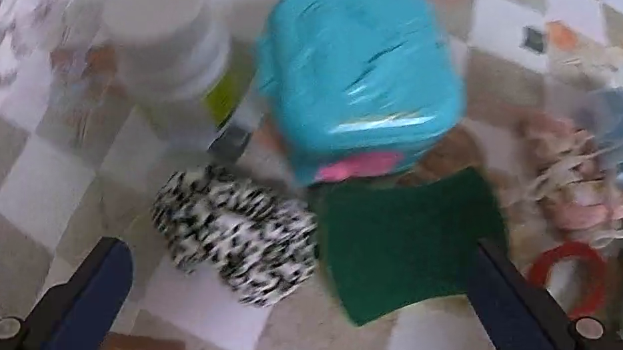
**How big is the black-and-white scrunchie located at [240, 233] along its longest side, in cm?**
9.1 centimetres

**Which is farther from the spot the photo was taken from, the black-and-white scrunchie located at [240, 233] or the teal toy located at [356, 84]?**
the black-and-white scrunchie

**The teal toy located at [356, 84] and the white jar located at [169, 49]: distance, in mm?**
78 millimetres

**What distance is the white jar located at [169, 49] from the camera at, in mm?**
163 millimetres

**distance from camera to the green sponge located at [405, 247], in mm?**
192 millimetres

